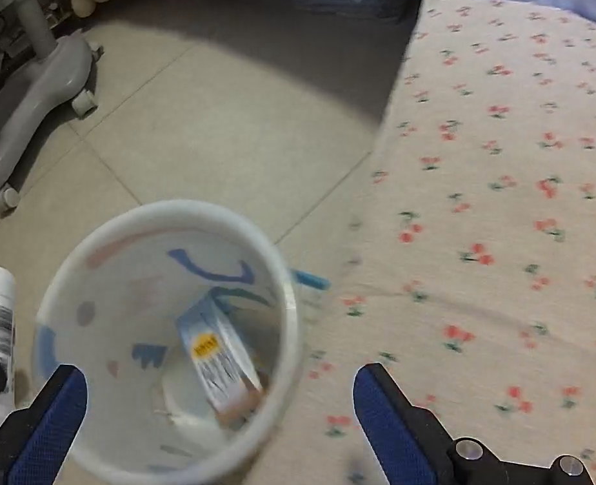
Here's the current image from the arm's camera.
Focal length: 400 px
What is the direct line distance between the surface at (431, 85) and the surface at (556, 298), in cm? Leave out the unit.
17.0
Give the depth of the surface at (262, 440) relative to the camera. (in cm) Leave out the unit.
18.0
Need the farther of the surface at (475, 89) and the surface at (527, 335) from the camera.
surface at (475, 89)
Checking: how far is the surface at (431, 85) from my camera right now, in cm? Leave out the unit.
26.4
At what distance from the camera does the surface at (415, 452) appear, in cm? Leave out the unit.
7.7
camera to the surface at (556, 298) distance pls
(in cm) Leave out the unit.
17.0
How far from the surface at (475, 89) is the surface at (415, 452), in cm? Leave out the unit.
25.5
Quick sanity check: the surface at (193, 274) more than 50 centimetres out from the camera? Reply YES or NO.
NO
